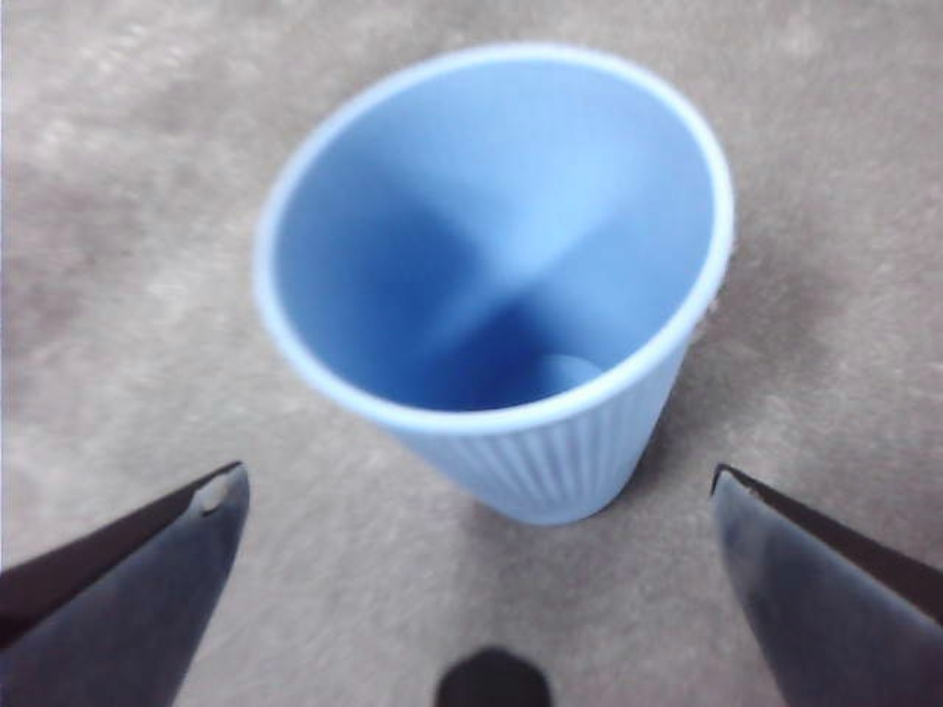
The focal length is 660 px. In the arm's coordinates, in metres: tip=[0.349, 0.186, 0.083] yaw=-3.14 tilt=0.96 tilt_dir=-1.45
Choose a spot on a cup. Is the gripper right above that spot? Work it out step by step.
Cup: at (501, 280)
Spot straight below the gripper: (482, 479)
Gap right in the image: about 0.003 m
Gap up in the image: about 0.059 m
Image right, in the arm's axes = (cos(yaw), sin(yaw)) = (cos(-3.14), sin(-3.14)) = (-1.000, -0.002)
Image up, in the arm's axes = (-sin(yaw), cos(yaw)) = (0.002, -1.000)
Move = gap right * image right + gap up * image up = 0.003 * (-1.000, -0.002) + 0.059 * (0.002, -1.000) = (-0.003, -0.059) m
Target = tip + move = (0.349, 0.186) + (-0.003, -0.059) = (0.346, 0.127) m
Length of the move = sqrt((-0.003)^2 + (-0.059)^2) = 0.059 m
Lined up (within 0.02 m)? 0.059 >= 0.02, so no
